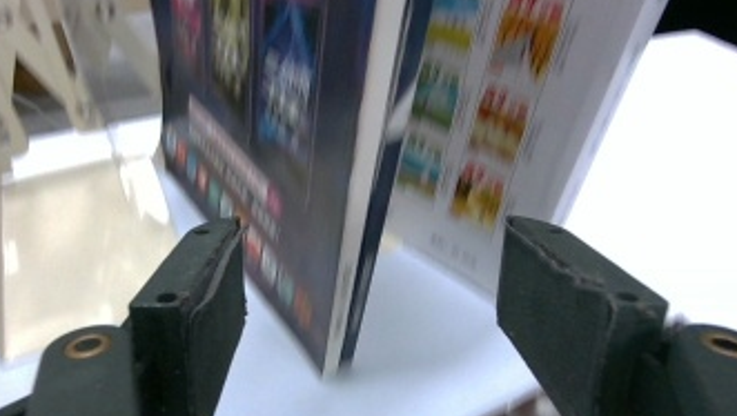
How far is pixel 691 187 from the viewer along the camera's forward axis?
1.064 feet

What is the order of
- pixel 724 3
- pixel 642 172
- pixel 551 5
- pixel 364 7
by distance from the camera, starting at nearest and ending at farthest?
pixel 364 7, pixel 551 5, pixel 642 172, pixel 724 3

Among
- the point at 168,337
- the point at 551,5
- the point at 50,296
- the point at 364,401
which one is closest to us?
the point at 168,337

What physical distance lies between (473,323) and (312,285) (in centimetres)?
8.7

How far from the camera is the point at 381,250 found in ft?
0.852

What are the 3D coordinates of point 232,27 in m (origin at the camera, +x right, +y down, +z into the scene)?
(-0.053, -0.070, 0.184)

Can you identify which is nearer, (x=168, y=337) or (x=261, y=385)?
(x=168, y=337)

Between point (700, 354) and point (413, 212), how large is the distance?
19.1 cm

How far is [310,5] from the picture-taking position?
13.7 cm

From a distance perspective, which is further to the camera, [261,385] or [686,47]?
[686,47]

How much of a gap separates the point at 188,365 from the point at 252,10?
0.137 metres

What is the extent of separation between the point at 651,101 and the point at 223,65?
0.360 m

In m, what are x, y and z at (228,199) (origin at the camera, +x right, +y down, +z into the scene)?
(-0.069, -0.004, 0.233)

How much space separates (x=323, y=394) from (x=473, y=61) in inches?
5.85

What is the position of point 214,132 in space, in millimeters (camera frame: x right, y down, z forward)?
(-73, -36, 226)

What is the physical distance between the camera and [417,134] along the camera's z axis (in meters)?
0.233

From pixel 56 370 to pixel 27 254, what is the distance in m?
0.224

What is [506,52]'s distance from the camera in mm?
187

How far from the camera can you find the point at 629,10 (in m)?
0.153

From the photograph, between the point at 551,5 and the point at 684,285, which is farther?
the point at 684,285

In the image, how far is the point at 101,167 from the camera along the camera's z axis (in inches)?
11.42

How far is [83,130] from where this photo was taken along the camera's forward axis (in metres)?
0.281

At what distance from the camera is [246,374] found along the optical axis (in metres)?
0.199
